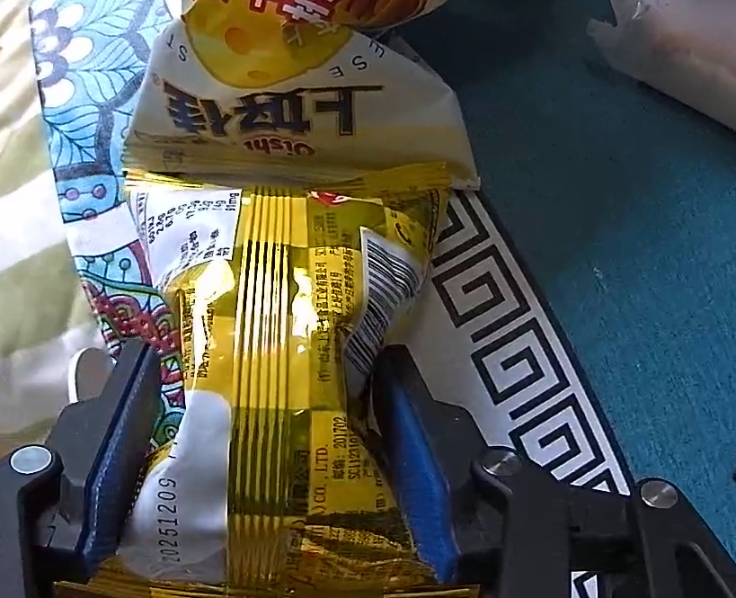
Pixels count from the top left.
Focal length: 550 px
For this image, determine the depth of the yellow-gold snack bag at pixel [278, 350].
A) 9.2 centimeters
B) 5.4 centimeters
A)

Given pixel [4, 112] and pixel [459, 283], return the one closer to the camera.
A) pixel [4, 112]
B) pixel [459, 283]
B)

How much distance separates the camera from pixel [600, 196]?
A) 32.6 centimeters
B) 16.5 centimeters
C) 23.2 centimeters
B)

Find the distance between pixel [117, 294] and the camera.
A) 16.8 centimeters
B) 28.9 centimeters
C) 9.8 centimeters
D) 5.7 centimeters
A)

Quick sanity check: pixel [383, 400] more than 6 centimeters out from the camera?
A) Yes
B) No
A)

